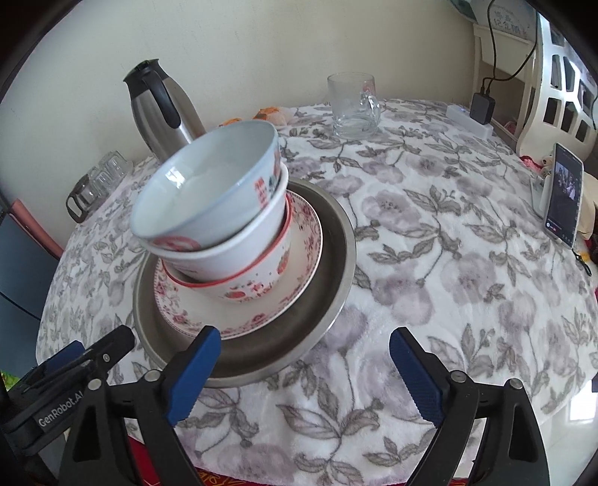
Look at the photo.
pixel [310, 158] to pixel [302, 88] straight line (centimeters): 31.0
farther target (pixel [165, 347], pixel [264, 130]): pixel [165, 347]
more remote of pixel [361, 408] and pixel [310, 158]: pixel [310, 158]
depth of pixel [302, 88] (centimeters): 47.1
